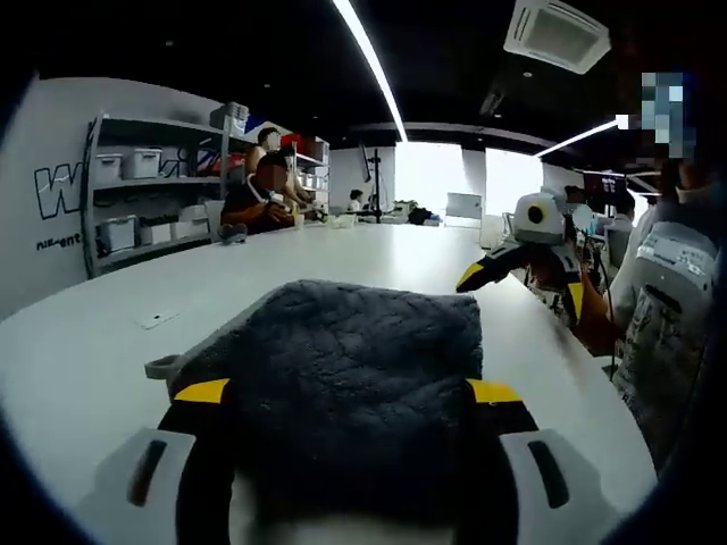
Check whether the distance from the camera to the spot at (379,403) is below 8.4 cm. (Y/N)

N.

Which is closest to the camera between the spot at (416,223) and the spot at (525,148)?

The spot at (416,223).

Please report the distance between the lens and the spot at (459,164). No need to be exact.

~555 cm.

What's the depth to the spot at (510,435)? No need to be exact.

~5 cm.

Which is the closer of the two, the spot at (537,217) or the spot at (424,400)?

The spot at (424,400).

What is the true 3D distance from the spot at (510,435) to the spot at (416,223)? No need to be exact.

~352 cm.

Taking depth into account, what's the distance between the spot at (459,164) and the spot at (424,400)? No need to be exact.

~680 cm.

